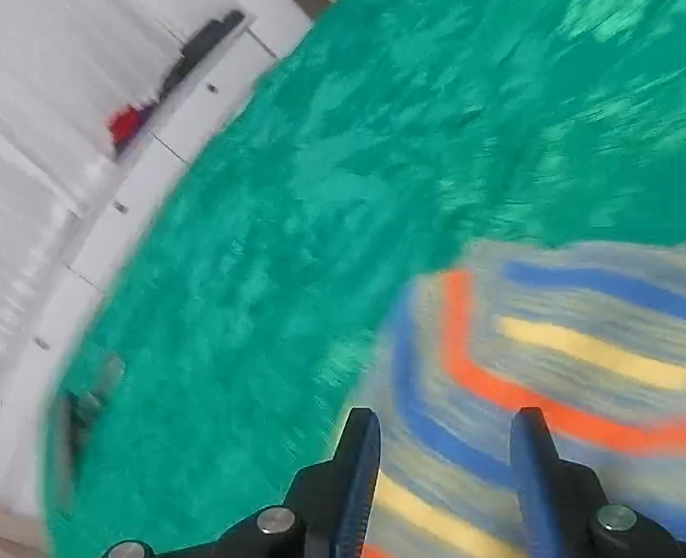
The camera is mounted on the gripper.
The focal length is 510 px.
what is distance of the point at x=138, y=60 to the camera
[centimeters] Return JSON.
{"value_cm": 218}
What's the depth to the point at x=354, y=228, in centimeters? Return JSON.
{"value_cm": 35}
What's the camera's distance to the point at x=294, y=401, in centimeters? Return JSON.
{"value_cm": 29}
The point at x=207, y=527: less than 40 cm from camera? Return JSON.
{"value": true}
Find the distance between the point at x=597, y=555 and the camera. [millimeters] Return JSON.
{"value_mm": 66}
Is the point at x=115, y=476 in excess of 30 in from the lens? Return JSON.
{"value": false}
